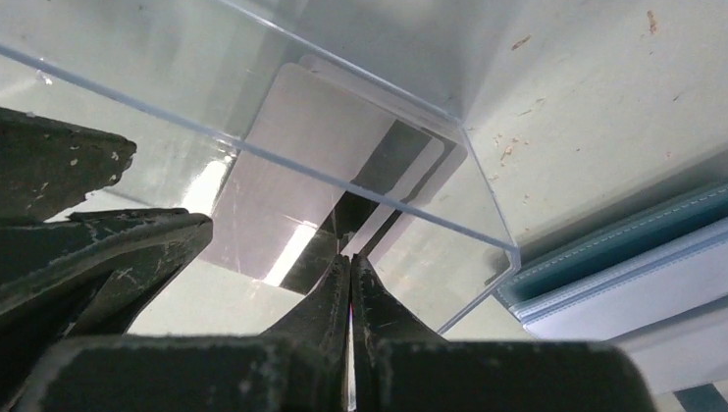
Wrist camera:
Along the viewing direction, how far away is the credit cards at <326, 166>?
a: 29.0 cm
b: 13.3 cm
b
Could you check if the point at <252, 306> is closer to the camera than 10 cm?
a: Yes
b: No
b
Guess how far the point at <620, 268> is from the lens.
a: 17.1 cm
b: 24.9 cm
a
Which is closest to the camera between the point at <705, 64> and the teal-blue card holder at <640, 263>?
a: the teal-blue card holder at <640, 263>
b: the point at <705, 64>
b
